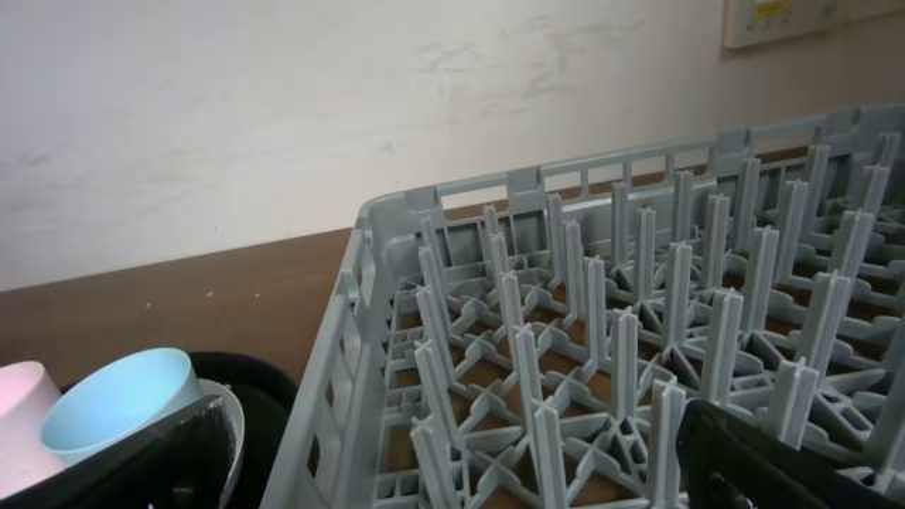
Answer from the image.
Query: To move the blue cup at x=143, y=386 farther from the frame's centre, would a left or right pan of the camera help?
Result: right
Query: Which side border of the image, left or right, has less space between it and the small pink cup at x=30, y=393?
Result: left
Query: To get the small pink cup at x=30, y=393 out of the picture by the longest sideways route, do I slide it left or right?
Result: right
